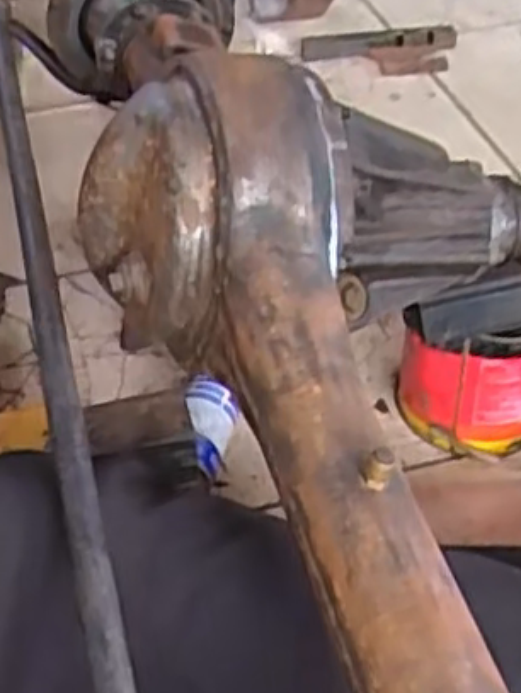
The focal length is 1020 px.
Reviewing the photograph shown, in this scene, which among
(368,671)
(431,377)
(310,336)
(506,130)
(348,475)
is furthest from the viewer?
(506,130)

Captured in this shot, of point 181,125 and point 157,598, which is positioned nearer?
point 157,598

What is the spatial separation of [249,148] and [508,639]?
38.5 cm

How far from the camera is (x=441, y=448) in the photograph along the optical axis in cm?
102.7

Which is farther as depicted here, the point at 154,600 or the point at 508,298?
the point at 508,298

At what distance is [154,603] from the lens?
2.006 ft

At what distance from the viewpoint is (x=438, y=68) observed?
1506mm

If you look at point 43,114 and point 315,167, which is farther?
point 43,114

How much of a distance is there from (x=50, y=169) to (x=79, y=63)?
25.1 centimetres

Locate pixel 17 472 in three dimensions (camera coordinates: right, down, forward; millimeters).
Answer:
(-152, 78, 642)

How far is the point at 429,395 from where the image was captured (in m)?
1.006

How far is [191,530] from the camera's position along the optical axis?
2.133ft

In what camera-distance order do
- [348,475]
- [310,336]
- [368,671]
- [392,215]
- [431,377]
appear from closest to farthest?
[368,671], [348,475], [310,336], [392,215], [431,377]

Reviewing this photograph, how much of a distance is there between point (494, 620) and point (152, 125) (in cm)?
42.8

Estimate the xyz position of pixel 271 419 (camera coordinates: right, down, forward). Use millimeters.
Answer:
(7, 45, 647)

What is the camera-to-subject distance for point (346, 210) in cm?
72.5

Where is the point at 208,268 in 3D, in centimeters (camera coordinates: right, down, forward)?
(-3.7, -5.5, 71.8)

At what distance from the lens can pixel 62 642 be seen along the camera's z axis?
52.2 cm

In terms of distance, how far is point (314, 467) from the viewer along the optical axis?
0.612 meters

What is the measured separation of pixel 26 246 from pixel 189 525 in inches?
9.87

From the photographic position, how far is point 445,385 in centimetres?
98.9

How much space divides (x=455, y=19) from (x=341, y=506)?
1.178m

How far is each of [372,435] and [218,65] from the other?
321mm
